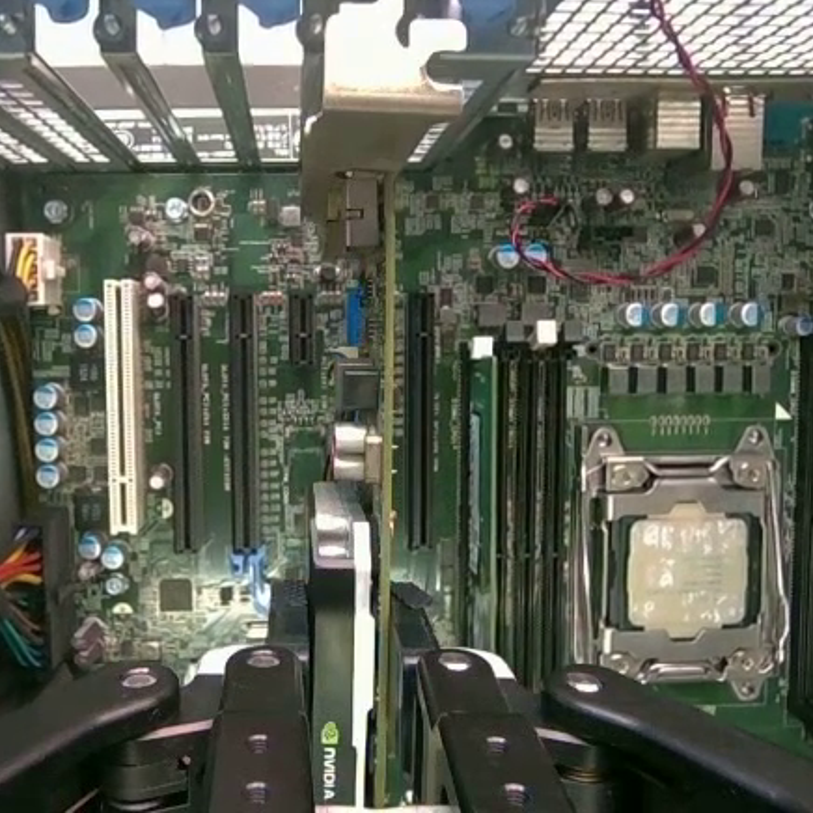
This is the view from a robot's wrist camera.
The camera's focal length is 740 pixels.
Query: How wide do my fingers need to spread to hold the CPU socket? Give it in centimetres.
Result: 7.6 centimetres.
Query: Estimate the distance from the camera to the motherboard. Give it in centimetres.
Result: 26.0 centimetres.
